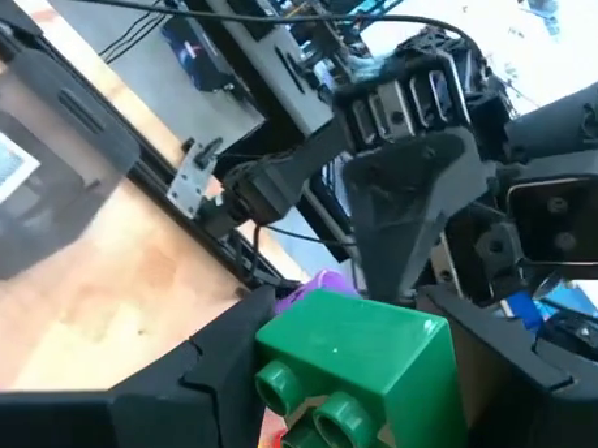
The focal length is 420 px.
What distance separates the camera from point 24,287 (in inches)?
14.41

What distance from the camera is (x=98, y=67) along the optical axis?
2.053ft

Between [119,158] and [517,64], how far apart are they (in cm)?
491.5

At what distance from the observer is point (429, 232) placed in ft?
0.509

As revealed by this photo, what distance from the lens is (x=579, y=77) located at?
3.922m

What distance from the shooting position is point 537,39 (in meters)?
4.110

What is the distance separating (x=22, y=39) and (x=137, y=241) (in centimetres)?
27.3

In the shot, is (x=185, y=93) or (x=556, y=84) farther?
(x=556, y=84)

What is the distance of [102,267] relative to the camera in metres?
0.448

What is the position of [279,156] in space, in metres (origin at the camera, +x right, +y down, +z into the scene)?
(-0.027, -0.092, 0.579)

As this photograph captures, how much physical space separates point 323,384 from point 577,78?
192.26 inches

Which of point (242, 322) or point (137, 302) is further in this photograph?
point (137, 302)

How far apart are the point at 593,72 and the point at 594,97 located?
15.011 feet

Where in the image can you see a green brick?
(356,369)

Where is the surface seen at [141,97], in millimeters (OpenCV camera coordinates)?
(-876, -705, 2350)

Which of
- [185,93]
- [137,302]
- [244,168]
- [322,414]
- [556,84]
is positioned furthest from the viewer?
[556,84]

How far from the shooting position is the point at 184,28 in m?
2.892

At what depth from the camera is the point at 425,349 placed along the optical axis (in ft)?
0.233
